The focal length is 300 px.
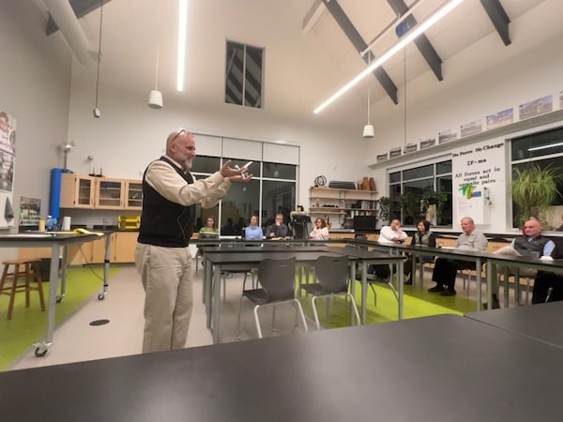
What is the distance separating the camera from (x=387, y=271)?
3291mm

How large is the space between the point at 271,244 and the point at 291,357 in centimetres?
379

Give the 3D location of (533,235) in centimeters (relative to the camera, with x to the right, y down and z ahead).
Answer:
(313, 31, 375)

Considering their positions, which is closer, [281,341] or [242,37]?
[281,341]

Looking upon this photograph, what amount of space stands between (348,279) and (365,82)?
6409mm

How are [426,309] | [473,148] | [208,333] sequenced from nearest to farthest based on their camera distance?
1. [208,333]
2. [426,309]
3. [473,148]

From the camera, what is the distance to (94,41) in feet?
19.5

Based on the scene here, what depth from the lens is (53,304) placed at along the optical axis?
225 cm

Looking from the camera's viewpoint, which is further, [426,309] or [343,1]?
[343,1]

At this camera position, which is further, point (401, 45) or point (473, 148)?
point (473, 148)

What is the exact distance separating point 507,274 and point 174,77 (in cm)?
693

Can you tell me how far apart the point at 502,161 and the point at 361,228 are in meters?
3.26

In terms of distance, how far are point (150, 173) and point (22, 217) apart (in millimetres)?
4298

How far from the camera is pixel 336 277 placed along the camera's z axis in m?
2.55

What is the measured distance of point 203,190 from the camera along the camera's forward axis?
1461mm

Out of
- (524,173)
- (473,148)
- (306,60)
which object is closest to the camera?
(524,173)

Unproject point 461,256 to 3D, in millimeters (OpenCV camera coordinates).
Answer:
(2023, 512, 3393)

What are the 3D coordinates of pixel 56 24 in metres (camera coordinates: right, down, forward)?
(-3.52, -2.92, 4.72)

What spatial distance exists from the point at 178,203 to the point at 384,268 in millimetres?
2560

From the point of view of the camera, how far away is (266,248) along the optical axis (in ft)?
11.4

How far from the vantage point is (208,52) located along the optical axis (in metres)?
6.64

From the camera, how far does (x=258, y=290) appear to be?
2.54 m

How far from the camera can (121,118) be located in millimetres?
6594
